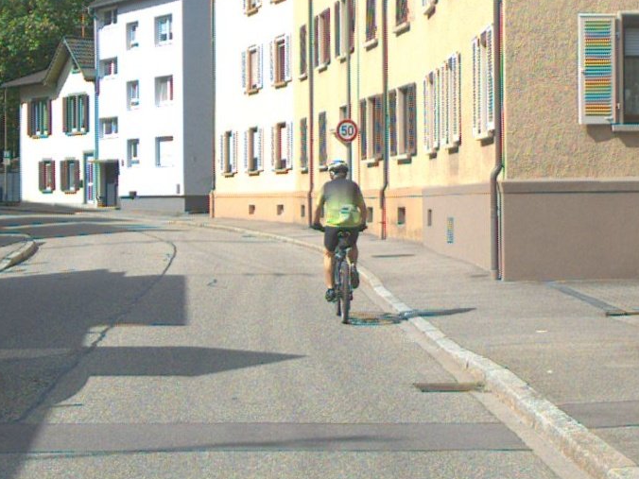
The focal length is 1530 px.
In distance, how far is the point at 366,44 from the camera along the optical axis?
39166mm

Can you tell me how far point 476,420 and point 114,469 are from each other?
273 cm

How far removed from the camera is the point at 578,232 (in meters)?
22.2

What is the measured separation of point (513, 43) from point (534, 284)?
11.1 feet

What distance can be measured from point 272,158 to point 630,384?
43.3 metres

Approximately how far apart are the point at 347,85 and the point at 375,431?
33.3m

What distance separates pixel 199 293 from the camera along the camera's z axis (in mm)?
21353

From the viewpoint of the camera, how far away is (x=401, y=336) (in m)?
15.7

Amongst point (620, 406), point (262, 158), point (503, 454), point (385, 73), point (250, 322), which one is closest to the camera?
point (503, 454)

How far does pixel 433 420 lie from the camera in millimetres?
10083

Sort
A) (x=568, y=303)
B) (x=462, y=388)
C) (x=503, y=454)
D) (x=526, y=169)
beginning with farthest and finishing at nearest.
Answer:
(x=526, y=169), (x=568, y=303), (x=462, y=388), (x=503, y=454)

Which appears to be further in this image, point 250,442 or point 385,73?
point 385,73

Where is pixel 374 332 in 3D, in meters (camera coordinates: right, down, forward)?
(0.58, 0.93, 16.05)

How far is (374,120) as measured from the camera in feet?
130

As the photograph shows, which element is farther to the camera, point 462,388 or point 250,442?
point 462,388

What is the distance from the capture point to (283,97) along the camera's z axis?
172ft

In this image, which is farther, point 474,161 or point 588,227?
point 474,161

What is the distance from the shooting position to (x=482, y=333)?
51.2 ft

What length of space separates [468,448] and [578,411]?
1013 millimetres

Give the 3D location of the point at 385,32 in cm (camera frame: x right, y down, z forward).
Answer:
(160, -479, 3699)

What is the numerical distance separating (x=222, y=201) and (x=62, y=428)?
5073 centimetres

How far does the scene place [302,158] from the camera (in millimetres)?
49646

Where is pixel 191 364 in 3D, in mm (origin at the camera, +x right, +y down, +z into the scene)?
(-1097, 1015, 13054)
